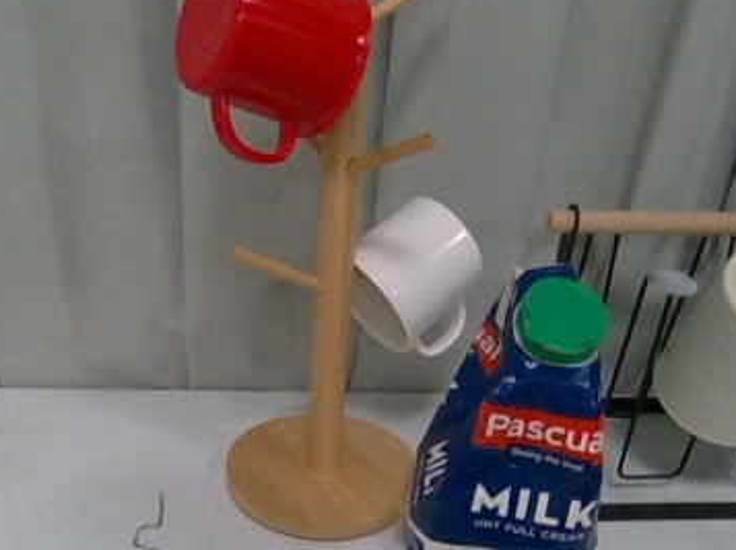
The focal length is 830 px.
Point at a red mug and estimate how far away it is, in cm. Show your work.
Pixel: (275, 40)
Opposite edges: (178, 30), (355, 91)
Size in pixels = sqrt((355 - 178)^2 + (91 - 30)^2) = 187 px
True size ≈ 8.8 cm
Depth = focal length * true size / size in pixels = 830 * 8.8 / 187 = 39.1 cm
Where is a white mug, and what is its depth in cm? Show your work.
Pixel: (417, 260)
Opposite edges: (391, 350), (436, 202)
Size in pixels = sqrt((436 - 391)^2 + (350 - 202)^2) = 155 px
True size ≈ 9.1 cm
Depth = focal length * true size / size in pixels = 830 * 9.1 / 155 = 48.7 cm
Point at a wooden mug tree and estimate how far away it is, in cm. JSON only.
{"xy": [316, 476], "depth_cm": 52.7}
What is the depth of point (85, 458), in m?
0.561
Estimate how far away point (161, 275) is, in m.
0.570
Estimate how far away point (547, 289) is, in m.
0.290
